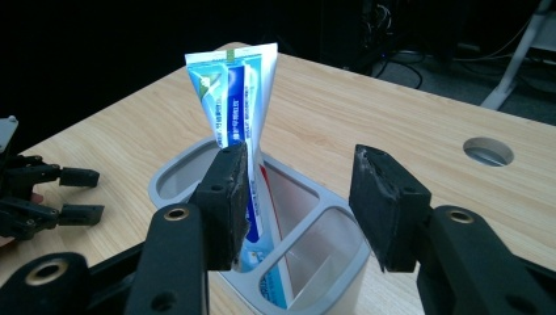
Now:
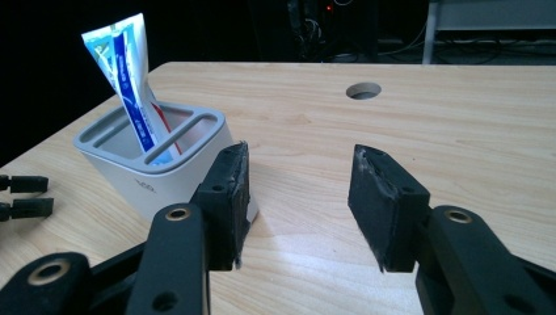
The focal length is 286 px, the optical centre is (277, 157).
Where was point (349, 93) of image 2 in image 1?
[464, 146]
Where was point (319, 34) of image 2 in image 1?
[388, 25]
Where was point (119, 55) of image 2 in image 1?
[235, 99]
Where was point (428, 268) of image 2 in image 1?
on the gripper
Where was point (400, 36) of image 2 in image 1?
[479, 42]
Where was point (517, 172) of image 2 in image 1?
out of view
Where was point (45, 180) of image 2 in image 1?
[96, 175]
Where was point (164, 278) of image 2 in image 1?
on the gripper
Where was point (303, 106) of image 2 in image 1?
[406, 154]
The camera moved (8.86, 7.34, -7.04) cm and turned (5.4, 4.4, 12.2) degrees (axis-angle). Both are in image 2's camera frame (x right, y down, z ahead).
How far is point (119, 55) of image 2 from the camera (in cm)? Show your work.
Match in image 1: (235, 99)
Lens distortion: small
With the camera's turn undone = (235, 99) rotated by (-5.4, -4.4, -12.2) degrees = (205, 138)
Shift in x = 205 - 119 = 86 px
Pixels from centre = 205 - 277 = -72 px
Depth = (focal length * move right - pixels from centre * move ahead) / shift = (286 * 8.86 - (-72) * (-7.04)) / 86 = (2533.96 - 506.88) / 86 = 2027.08 / 86 = 23.6 cm
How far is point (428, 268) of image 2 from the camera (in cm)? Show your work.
Match in image 1: it moves with the camera, so can't triangulate
Estimated depth ~ 7.0 cm
